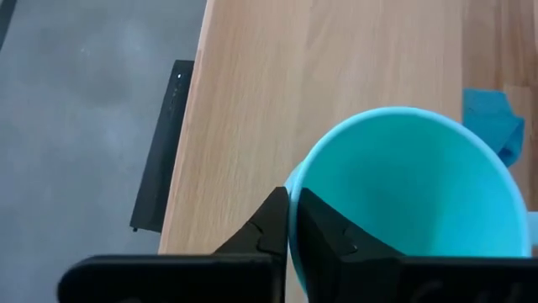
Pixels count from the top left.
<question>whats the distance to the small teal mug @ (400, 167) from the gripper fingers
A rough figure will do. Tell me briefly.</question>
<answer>Looks like 2 in.</answer>
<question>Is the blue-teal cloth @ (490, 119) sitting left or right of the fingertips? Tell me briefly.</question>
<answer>Should be right.</answer>
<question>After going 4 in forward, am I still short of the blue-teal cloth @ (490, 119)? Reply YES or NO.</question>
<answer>YES</answer>
